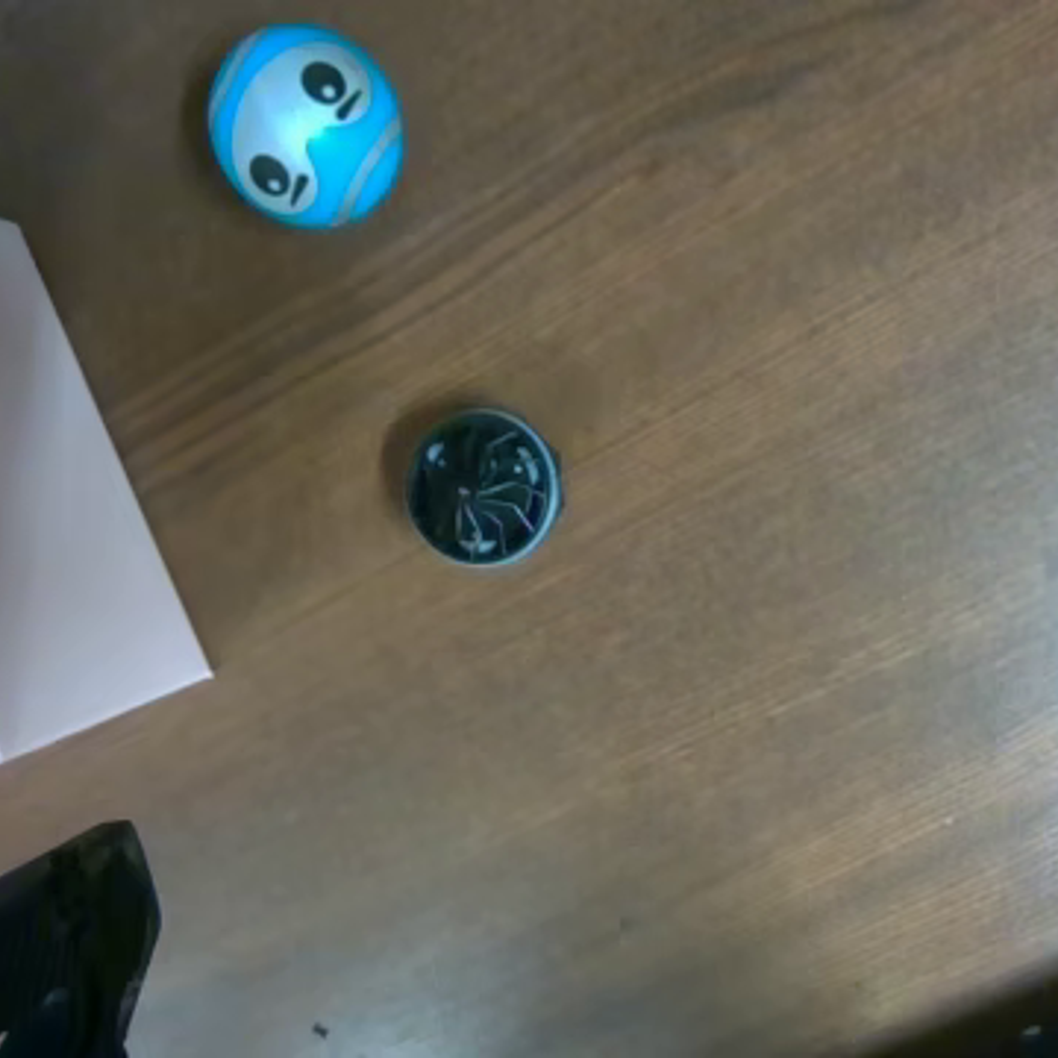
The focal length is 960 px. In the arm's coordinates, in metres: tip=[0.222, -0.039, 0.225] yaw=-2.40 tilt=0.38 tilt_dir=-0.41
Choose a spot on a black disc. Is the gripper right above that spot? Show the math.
Black disc: at (486, 480)
Where the gripper would land: (727, 572)
Offset right in the image ~ -0.079 m
Offset up in the image ~ 0.033 m
Image right, in the arm's axes = (cos(yaw), sin(yaw)) = (cos(-2.40), sin(-2.40)) = (-0.737, -0.675)
Image up, in the arm's axes = (-sin(yaw), cos(yaw)) = (0.675, -0.737)
Move = offset right * image right + offset up * image up = -0.079 * (-0.737, -0.675) + 0.033 * (0.675, -0.737) = (0.080, 0.029) m
Goal = tip + move = (0.222, -0.039) + (0.080, 0.029) = (0.302, -0.010) m
Distance to move = sqrt(0.080**2 + 0.029**2) = 0.085 m
Lined up (within 0.02 m)? 0.085 >= 0.02, so no
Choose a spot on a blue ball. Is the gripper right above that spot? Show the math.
Blue ball: at (304, 101)
Where the gripper would land: (727, 572)
Offset right in the image ~ -0.122 m
Offset up in the image ~ 0.145 m
Image right, in the arm's axes = (cos(yaw), sin(yaw)) = (cos(-2.40), sin(-2.40)) = (-0.737, -0.675)
Image up, in the arm's axes = (-sin(yaw), cos(yaw)) = (0.675, -0.737)
Move = offset right * image right + offset up * image up = -0.122 * (-0.737, -0.675) + 0.145 * (0.675, -0.737) = (0.188, -0.025) m
Goal = tip + move = (0.222, -0.039) + (0.188, -0.025) = (0.410, -0.064) m
Distance to move = sqrt(0.188**2 + (-0.025)**2) = 0.190 m
Lined up (within 0.02 m)? 0.190 >= 0.02, so no
